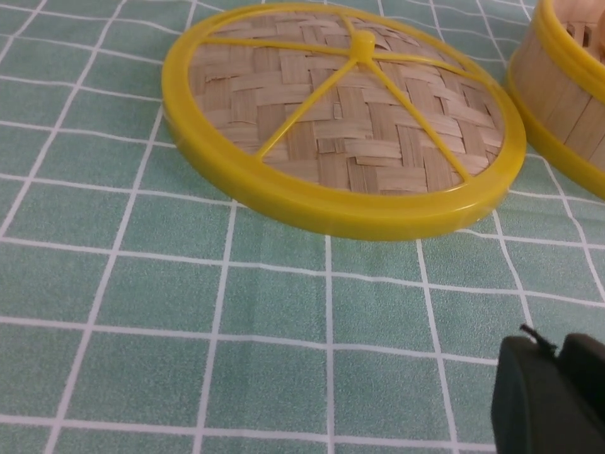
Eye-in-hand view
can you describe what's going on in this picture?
a round woven lid with a yellow rim and a yellow knob lies on a green cloth with a grid of pale lines. part of a matching woven container with yellow trim shows at the top right. dark gripper tips poke in at the bottom right corner.
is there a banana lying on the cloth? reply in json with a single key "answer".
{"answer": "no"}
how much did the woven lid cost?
there's no way to tell its price from the photo.
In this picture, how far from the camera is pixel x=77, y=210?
~27.1 cm
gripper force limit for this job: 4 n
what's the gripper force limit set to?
4 n
